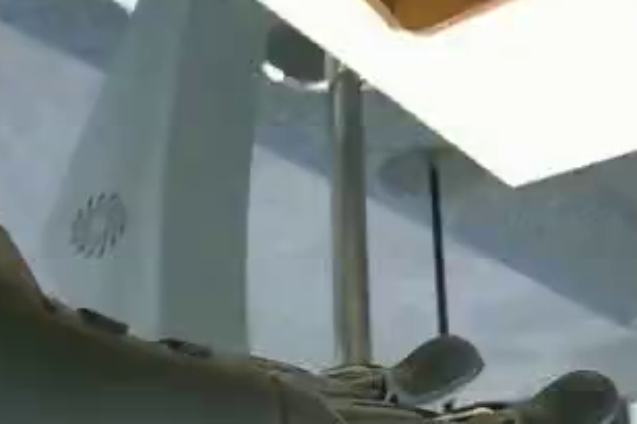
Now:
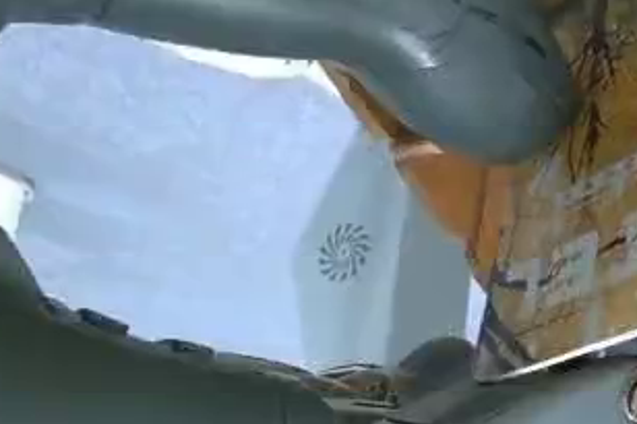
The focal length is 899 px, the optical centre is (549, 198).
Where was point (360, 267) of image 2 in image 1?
[120, 237]
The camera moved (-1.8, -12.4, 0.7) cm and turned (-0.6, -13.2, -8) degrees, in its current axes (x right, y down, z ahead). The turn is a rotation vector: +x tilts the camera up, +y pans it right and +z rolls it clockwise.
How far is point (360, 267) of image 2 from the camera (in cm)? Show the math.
In image 1: (120, 237)
Lens distortion: small
Without the rotation = (120, 237) rotated by (0.6, 13.2, 8) degrees = (352, 183)
Parallax in y = 183 - 267 = -84 px
Pixels from centre = 183 - 198 = -15 px
Depth = (focal length * move down - pixels from centre * move ahead) / parallax = (899 * (-12.4) - (-15) * 0.7) / (-84) = (-11147.6 - (-10.5)) / (-84) = -11137.1 / (-84) = 132.6 cm
